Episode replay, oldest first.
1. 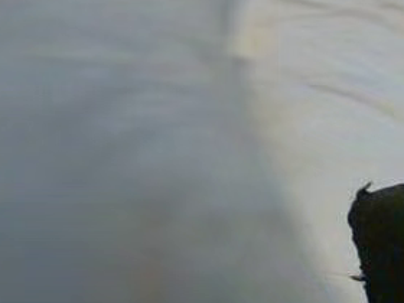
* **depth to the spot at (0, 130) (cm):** 25.6
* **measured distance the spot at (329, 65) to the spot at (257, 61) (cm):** 7.1
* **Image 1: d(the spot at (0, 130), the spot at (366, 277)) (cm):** 19.5
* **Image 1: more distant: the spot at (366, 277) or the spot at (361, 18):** spot at (361, 18)
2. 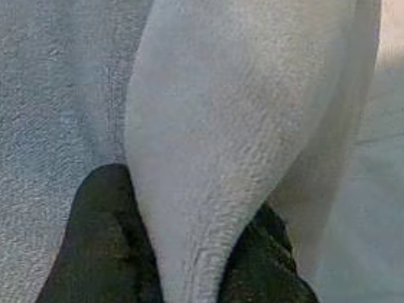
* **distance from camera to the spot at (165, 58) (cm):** 9.1
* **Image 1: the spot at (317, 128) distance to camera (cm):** 50.3
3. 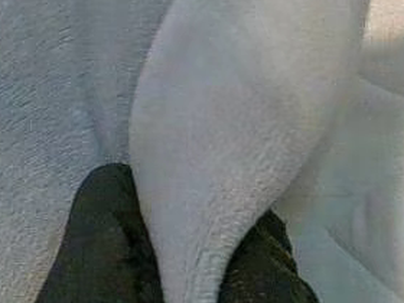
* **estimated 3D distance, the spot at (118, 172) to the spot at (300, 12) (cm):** 4.0
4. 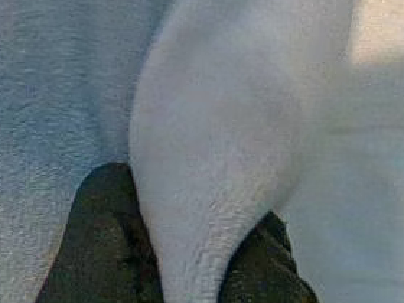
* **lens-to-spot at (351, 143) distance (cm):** 35.8
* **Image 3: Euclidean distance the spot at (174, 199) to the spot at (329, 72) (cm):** 3.6
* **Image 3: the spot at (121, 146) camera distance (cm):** 9.5
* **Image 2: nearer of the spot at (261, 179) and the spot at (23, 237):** spot at (261, 179)
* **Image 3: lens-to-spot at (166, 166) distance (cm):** 7.8
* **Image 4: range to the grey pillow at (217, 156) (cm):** 7.5
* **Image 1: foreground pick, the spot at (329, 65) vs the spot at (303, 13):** spot at (329, 65)
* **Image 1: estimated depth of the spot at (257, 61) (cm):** 61.3
